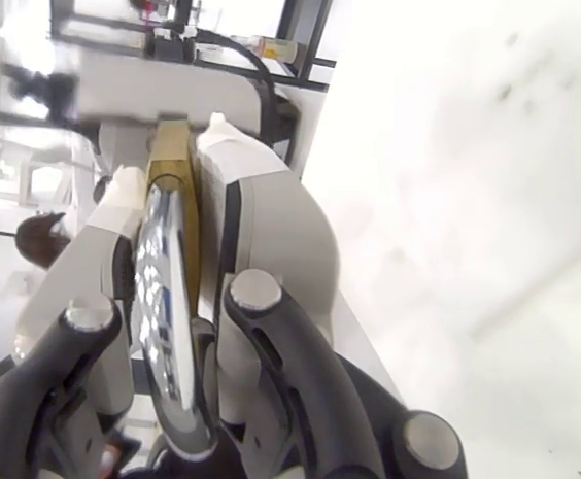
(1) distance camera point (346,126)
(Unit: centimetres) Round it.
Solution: About 55 centimetres.
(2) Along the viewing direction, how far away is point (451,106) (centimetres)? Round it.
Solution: About 38 centimetres.
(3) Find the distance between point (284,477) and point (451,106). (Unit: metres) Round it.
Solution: About 0.35 metres.
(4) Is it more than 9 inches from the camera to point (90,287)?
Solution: Nope.
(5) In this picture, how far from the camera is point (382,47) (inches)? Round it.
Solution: About 19 inches.
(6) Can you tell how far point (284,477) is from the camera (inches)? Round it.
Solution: About 3 inches.
